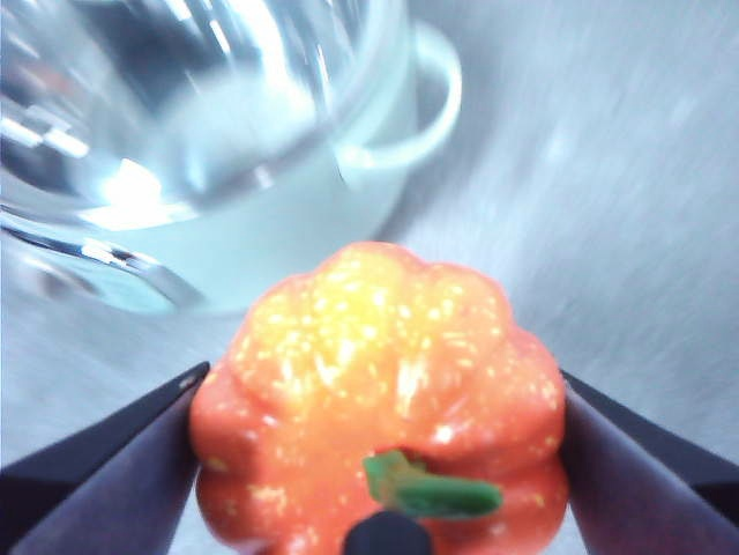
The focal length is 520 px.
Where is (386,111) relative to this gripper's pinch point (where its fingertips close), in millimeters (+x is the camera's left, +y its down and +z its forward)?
(-3, -98, 95)

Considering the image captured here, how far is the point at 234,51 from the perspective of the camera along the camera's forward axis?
35.9cm

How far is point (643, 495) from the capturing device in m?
0.094

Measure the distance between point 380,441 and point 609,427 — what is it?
0.152 feet

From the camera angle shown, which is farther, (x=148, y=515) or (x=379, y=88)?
(x=379, y=88)

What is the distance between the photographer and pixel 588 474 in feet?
0.369

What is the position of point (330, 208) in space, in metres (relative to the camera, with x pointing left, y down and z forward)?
(0.023, -0.032, 0.249)

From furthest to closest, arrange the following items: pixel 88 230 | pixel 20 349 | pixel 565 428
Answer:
1. pixel 20 349
2. pixel 88 230
3. pixel 565 428

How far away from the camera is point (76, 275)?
0.249 m

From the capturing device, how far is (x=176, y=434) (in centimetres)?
11.2

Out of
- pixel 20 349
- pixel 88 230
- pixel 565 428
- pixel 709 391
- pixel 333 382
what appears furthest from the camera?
pixel 20 349

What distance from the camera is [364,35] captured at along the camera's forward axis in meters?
0.222

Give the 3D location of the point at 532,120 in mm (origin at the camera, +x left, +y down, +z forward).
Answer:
(-108, -109, 367)

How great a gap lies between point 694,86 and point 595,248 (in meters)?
0.146

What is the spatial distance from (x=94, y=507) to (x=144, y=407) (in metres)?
0.021

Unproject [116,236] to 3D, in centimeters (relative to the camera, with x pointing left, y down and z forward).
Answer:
(10.8, -1.6, 21.5)

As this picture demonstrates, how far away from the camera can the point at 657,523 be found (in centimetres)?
9.1

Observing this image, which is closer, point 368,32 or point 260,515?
point 260,515

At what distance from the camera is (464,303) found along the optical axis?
102 mm

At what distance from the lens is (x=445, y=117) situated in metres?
0.228

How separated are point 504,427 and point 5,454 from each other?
1.129 ft

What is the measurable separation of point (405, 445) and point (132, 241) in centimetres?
17.3

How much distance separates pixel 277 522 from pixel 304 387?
26 mm

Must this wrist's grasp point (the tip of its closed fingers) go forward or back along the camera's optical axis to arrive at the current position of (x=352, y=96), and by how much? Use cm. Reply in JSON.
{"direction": "forward", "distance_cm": 7.9}

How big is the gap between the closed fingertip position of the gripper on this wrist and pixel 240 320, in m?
0.218

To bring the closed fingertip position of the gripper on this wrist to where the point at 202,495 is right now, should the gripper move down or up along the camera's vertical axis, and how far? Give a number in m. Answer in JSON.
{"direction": "down", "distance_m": 0.018}

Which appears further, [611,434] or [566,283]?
[566,283]
